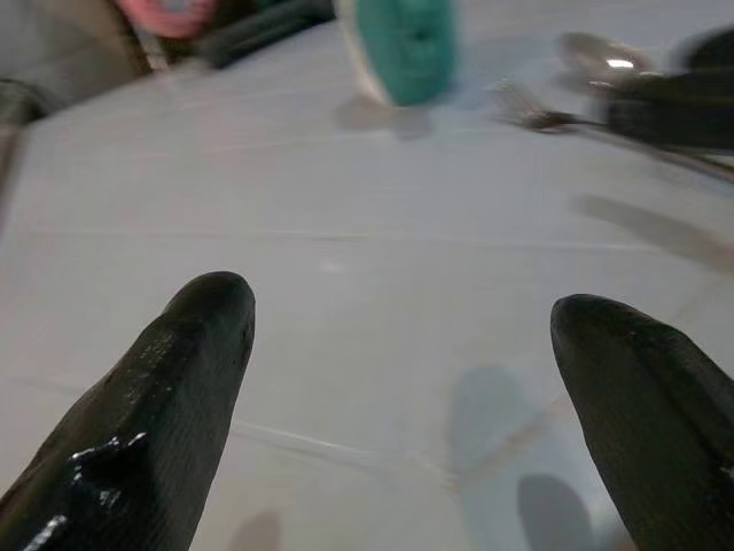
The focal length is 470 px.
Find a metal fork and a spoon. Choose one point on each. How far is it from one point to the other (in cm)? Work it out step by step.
Metal fork: pixel (533, 115), depth ≈ 26.8 cm
Spoon: pixel (604, 62), depth ≈ 27.5 cm
Gap in the image plane ≈ 5.6 cm
Depth gap = 27.5 − 26.8 = 0.7 cm
Straight-line distance = √(gap in the image plane² + depth gap²) = √(5.6² + 0.7²) = 5.6 cm
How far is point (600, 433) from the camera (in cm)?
8.3
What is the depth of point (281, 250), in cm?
24.4
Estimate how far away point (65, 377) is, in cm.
21.2
